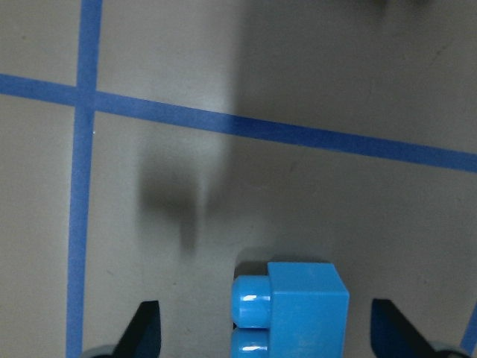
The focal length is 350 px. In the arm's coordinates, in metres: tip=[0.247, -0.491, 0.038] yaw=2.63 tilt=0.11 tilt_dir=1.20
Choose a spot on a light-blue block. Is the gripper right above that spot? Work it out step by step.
Light-blue block: pixel (302, 307)
Spot straight below the gripper: (263, 281)
Gap right in the image ≈ 0.019 m
Gap up in the image ≈ -0.009 m
Image right, in the arm's axes = (cos(yaw), sin(yaw)) = (cos(2.63), sin(2.63)) = (-0.872, 0.490)
Image up, in the arm's axes = (-sin(yaw), cos(yaw)) = (-0.490, -0.872)
Move = gap right · image right + gap up · image up = 0.019 · (-0.872, 0.490) + (-0.009) · (-0.490, -0.872) = (-0.012, 0.017) m
Goal = tip + move = (0.247, -0.491) + (-0.012, 0.017) = (0.235, -0.474) m
Length of the move = √((-0.012)² + 0.017²) = 0.021 m
Lined up (within 0.02 m)? 0.021 ≥ 0.02, so no
